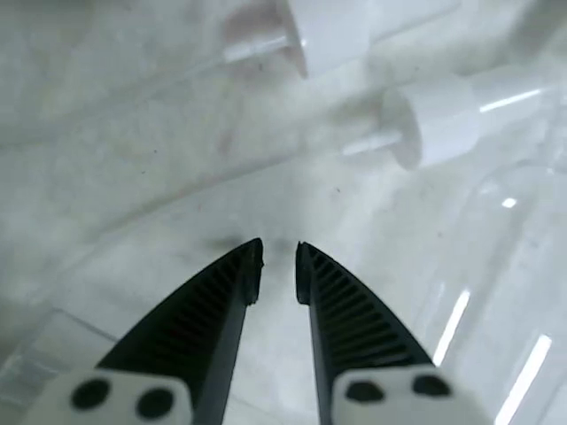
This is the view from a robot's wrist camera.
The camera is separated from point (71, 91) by 114 millimeters.
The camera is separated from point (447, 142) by 107 millimeters.
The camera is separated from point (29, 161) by 117 millimeters.
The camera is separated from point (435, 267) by 139 millimeters.
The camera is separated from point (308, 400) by 147 millimeters.
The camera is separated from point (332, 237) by 132 millimeters.
